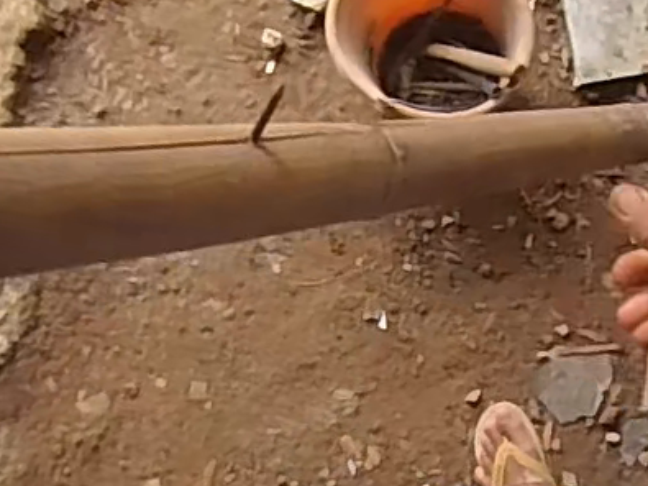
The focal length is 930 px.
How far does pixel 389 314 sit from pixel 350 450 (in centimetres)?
20.8

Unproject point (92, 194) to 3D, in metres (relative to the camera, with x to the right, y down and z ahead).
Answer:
(-0.075, -0.016, 0.317)

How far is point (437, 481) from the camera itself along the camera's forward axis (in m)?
1.352

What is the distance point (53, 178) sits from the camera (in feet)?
1.000

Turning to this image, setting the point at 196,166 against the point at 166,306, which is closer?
the point at 196,166

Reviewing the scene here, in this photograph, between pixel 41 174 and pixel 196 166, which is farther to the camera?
pixel 196 166

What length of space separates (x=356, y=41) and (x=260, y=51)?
0.179 m

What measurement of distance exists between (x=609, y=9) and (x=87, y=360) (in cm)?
95.2

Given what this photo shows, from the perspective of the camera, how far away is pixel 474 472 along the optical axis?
1.331m

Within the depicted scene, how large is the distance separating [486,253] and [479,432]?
0.862ft

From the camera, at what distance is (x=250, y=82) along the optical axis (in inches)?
58.75

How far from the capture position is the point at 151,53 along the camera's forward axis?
1.533 m

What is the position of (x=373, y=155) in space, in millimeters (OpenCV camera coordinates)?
(23, -41, 429)

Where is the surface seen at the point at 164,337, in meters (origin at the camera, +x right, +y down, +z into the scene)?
(-0.236, 0.143, 1.452)

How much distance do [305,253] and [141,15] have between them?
0.475m

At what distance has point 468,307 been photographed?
4.508 feet

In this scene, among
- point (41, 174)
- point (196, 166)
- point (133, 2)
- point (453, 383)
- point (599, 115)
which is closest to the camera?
point (41, 174)

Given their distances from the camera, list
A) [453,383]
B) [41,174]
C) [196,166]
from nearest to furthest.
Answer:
1. [41,174]
2. [196,166]
3. [453,383]

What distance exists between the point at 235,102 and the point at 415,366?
0.505 m

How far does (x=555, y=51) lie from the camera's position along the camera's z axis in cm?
139.7

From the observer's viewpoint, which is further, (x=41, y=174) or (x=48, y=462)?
(x=48, y=462)

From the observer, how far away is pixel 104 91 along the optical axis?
1522 mm

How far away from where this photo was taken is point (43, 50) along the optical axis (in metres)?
1.523
